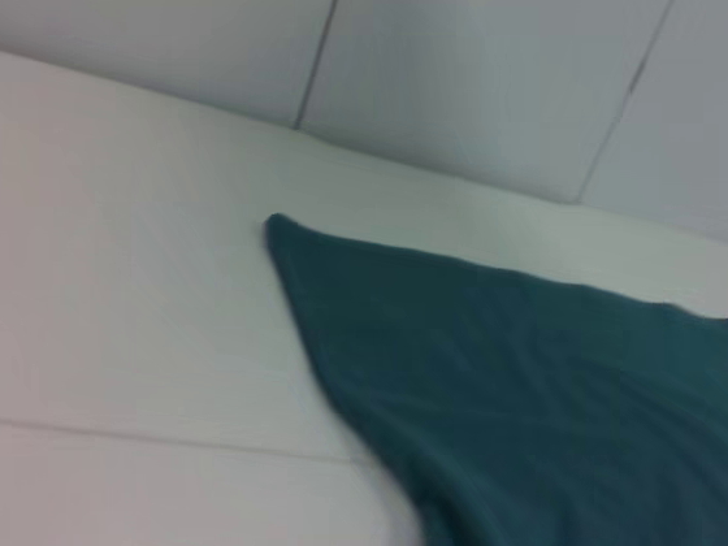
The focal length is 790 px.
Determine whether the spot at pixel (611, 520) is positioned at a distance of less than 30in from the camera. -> Yes.
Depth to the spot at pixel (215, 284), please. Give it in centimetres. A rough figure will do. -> 53cm.
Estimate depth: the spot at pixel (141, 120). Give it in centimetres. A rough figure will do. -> 79cm.
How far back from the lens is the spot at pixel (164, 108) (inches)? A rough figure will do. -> 33in.
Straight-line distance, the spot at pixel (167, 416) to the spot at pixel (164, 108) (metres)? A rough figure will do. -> 0.52m.
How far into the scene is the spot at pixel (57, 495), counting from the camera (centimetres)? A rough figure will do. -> 33cm.
